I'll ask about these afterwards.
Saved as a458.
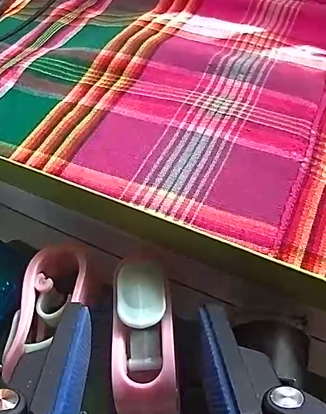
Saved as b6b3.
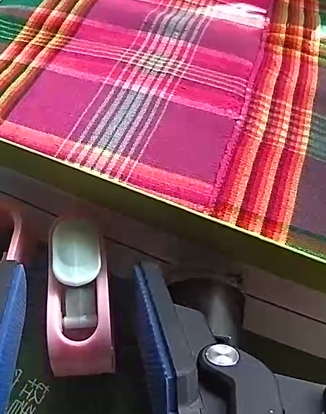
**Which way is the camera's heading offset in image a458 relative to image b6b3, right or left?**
left

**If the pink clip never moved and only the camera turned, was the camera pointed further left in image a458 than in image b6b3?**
yes

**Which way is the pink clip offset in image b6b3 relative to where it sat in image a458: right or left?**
left

